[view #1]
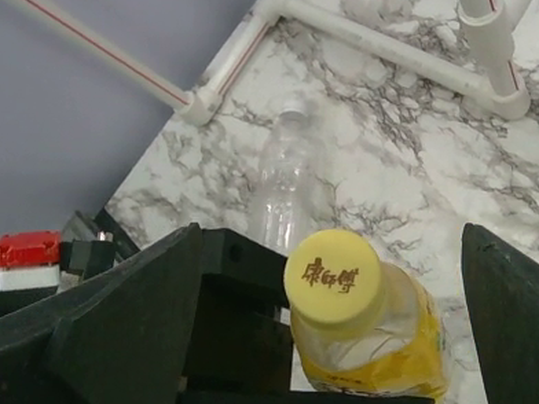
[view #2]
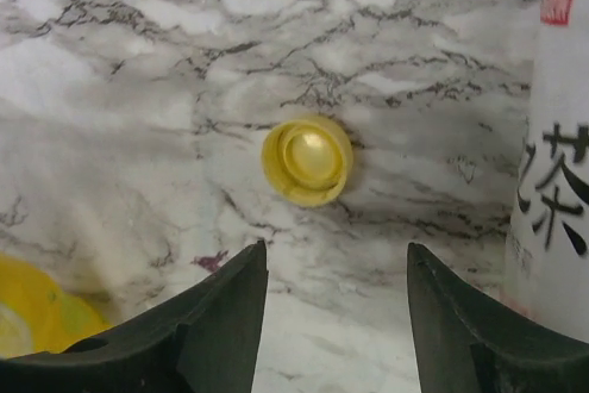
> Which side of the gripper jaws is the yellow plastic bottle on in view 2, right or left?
Left
